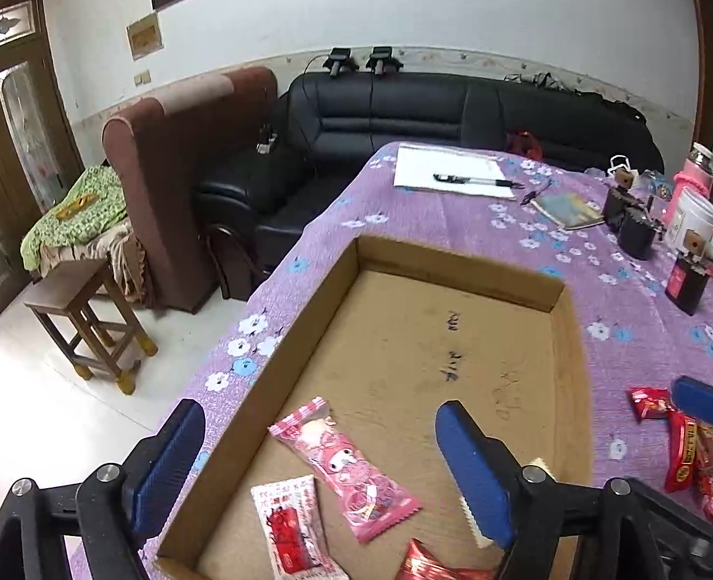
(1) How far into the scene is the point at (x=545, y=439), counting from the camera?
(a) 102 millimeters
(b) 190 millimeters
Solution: (b) 190 millimeters
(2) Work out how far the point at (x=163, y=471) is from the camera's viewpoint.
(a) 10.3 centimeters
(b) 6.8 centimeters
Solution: (b) 6.8 centimeters
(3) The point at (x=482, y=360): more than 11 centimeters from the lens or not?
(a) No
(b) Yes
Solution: (b) Yes
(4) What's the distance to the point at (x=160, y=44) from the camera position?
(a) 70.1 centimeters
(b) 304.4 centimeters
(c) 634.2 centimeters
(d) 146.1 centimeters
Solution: (d) 146.1 centimeters
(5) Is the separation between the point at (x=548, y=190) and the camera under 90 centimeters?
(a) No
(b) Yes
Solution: (b) Yes
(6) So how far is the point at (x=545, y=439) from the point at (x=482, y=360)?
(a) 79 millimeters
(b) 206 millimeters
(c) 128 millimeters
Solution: (a) 79 millimeters
